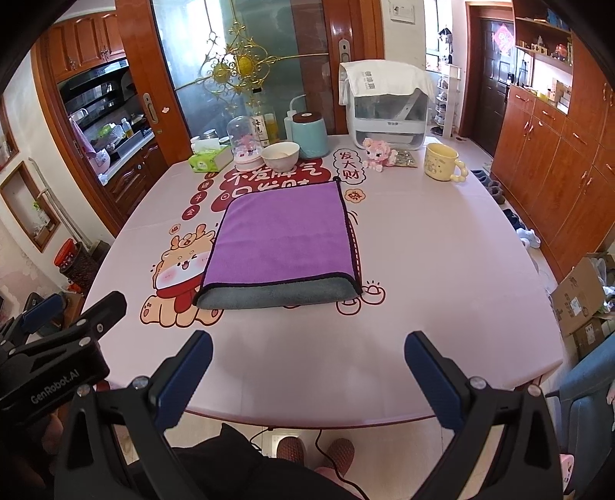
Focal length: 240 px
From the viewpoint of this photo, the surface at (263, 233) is 48.9 centimeters away.
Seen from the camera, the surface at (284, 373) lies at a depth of 31.5 centimeters.
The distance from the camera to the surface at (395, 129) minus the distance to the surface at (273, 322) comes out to 23.7 centimeters.
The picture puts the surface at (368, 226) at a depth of 47.2 centimeters.
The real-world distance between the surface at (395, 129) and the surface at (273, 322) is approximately 65.0 centimeters.
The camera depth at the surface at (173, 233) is 54.5 centimeters.
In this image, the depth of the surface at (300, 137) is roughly 62.3 centimeters.
